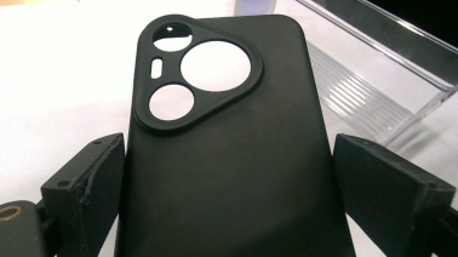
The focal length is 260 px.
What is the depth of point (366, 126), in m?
0.266
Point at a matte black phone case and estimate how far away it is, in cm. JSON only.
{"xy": [234, 224], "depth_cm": 8.4}
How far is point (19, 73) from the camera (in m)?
0.227
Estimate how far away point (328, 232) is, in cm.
8.2
